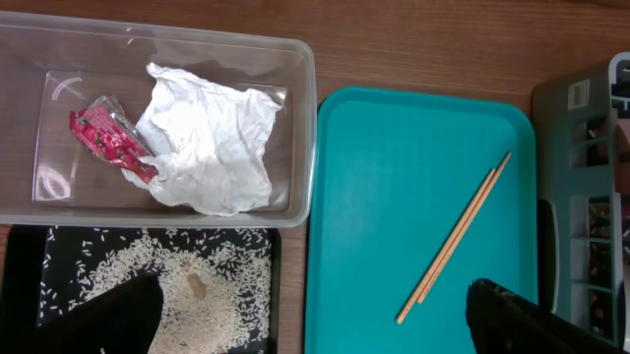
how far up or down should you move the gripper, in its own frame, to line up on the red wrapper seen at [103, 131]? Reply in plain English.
For the arm to point straight at the red wrapper seen at [103, 131], its up/down shift in the gripper's frame is 3.3 cm down.

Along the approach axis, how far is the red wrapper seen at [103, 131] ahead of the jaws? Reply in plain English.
Only counting the approach direction, the red wrapper seen at [103, 131] is forward of the fingertip plane by 25.9 cm.

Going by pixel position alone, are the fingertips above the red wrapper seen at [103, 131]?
No.

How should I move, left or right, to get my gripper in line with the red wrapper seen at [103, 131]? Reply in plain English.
The side of the gripper that the red wrapper seen at [103, 131] is on is the left.

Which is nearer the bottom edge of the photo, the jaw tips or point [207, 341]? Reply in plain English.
Point [207, 341] is nearer the bottom of the photo than the jaw tips.

